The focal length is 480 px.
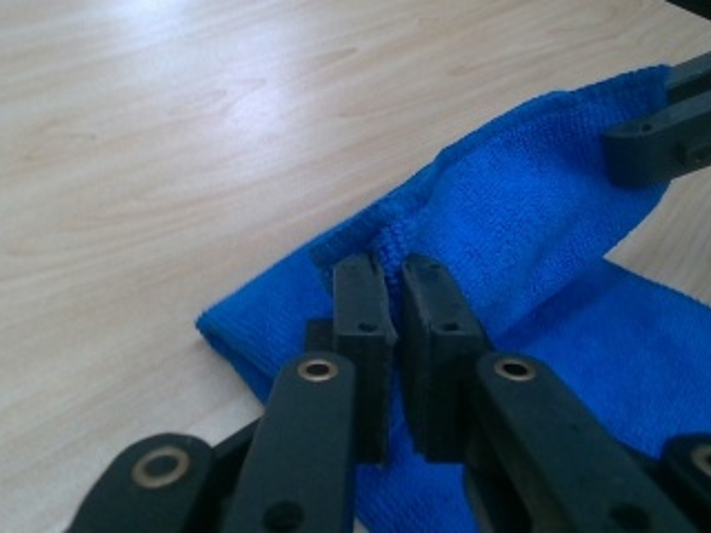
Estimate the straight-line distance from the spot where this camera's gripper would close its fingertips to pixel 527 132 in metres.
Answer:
0.07

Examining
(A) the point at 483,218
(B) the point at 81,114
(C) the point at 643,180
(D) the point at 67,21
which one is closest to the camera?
(A) the point at 483,218

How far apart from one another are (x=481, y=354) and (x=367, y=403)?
0.065 ft

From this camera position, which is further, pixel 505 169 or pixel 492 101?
pixel 492 101

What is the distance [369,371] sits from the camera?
0.256ft

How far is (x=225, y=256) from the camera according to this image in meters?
0.20

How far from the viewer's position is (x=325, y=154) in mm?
244

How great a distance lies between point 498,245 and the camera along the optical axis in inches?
5.19

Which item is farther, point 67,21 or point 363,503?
point 67,21

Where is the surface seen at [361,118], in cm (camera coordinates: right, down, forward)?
(0.3, -8.2, 26.7)

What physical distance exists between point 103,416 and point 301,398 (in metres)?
0.12

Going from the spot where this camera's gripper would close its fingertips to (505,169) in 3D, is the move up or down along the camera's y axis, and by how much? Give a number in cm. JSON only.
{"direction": "up", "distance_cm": 3.6}

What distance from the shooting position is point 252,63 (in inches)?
11.24

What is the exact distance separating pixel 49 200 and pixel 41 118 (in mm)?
59

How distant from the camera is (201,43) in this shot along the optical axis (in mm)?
291

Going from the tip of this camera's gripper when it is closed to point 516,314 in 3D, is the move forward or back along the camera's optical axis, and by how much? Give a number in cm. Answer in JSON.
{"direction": "forward", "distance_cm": 3.3}

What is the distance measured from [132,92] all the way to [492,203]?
0.21 meters

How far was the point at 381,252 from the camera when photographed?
0.11 m

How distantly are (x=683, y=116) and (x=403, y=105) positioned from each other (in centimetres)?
16.1

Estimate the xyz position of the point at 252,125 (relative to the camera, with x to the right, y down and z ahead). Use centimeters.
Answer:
(-5.4, -7.4, 25.0)

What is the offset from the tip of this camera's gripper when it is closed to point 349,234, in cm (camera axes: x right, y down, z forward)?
(-0.6, -1.5, 0.0)

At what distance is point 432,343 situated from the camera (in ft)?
0.25

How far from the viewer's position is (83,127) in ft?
0.76

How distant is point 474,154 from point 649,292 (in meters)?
0.12

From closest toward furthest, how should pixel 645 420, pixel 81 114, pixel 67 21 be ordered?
pixel 645 420, pixel 81 114, pixel 67 21

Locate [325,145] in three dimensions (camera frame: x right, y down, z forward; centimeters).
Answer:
(-1.6, -6.2, 24.8)
